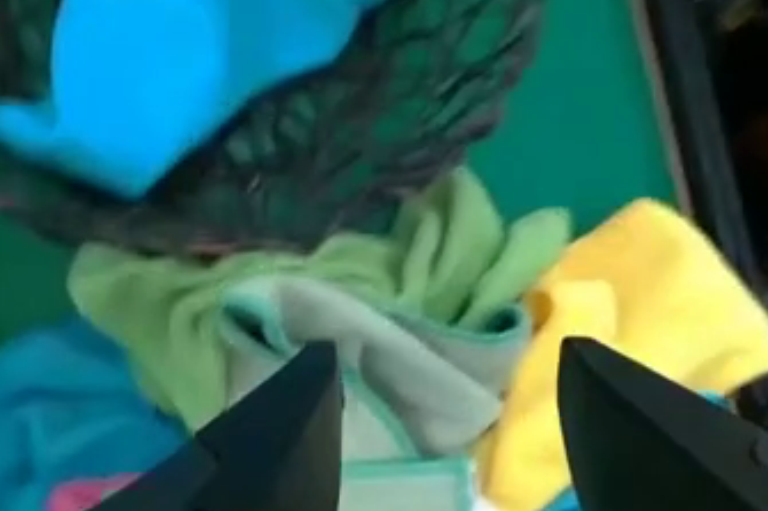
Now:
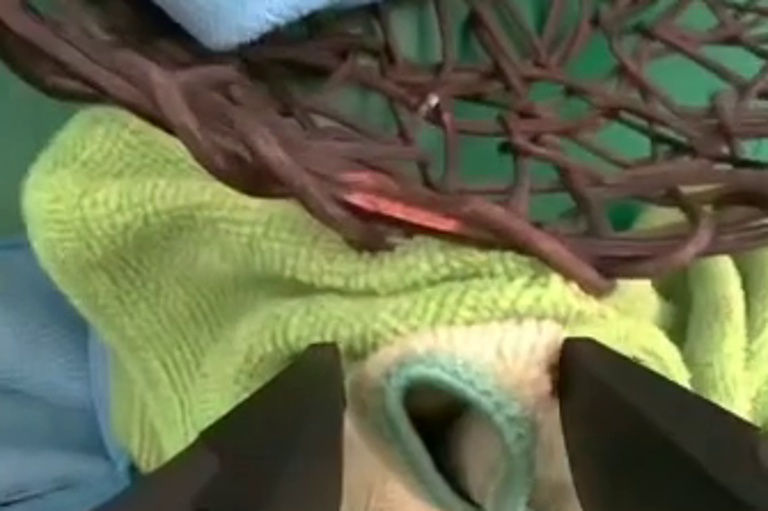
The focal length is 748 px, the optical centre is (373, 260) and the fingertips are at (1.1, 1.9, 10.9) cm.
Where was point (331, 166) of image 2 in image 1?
[184, 235]
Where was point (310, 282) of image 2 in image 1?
[191, 287]
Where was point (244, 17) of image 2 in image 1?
[142, 183]
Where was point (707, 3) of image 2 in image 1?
[398, 78]
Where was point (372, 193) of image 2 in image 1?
[202, 243]
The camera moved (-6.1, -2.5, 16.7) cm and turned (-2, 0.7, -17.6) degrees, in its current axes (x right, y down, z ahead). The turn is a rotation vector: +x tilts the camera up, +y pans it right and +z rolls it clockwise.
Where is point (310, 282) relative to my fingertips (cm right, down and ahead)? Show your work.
Match in image 1: (191, 287)
Lens distortion: small
Corrected for the turn = (191, 287) rotated by (2, -0.7, 17.6) degrees = (186, 203)
Disparity in x = 186 - 310 = -124 px
Pixels from centre = 186 - 373 = -187 px
Depth = (focal length * move right - pixels from centre * move ahead) / disparity = (748 * (-6.1) - (-187) * 16.7) / (-124) = (-4562.8 - (-3122.9)) / (-124) = -1439.9 / (-124) = 11.6 cm
Right of the camera = (x - centre x) * depth / focal length = (310 - 373) * 11.6 / 748 = -1.0 cm
Down from the camera = (y - centre y) * depth / focal length = (282 - 260) * 11.6 / 748 = 0.3 cm
Offset = (right, down, depth) - fingertips = (-1.0, 0.3, 11.6) - (1.1, 1.9, 10.9) = (-2.1, -1.6, 0.7) cm
Between the fingers? maybe
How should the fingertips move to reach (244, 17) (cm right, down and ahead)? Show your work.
Match in image 1: (142, 183)
Lens distortion: small
Corrected for the turn = (142, 183) rotated by (2, -0.7, 17.6) degrees = (169, 88)
Disparity in x = 169 - 244 = -75 px
Pixels from centre = 169 - 373 = -204 px
Depth = (focal length * move right - pixels from centre * move ahead) / disparity = (748 * (-6.1) - (-204) * 16.7) / (-75) = (-4562.8 - (-3406.8)) / (-75) = -1156 / (-75) = 15.4 cm
Right of the camera = (x - centre x) * depth / focal length = (244 - 373) * 15.4 / 748 = -2.7 cm
Down from the camera = (y - centre y) * depth / focal length = (17 - 260) * 15.4 / 748 = -5.0 cm
Offset = (right, down, depth) - fingertips = (-2.7, -5.0, 15.4) - (1.1, 1.9, 10.9) = (-3.8, -6.9, 4.5) cm
Between the fingers? no
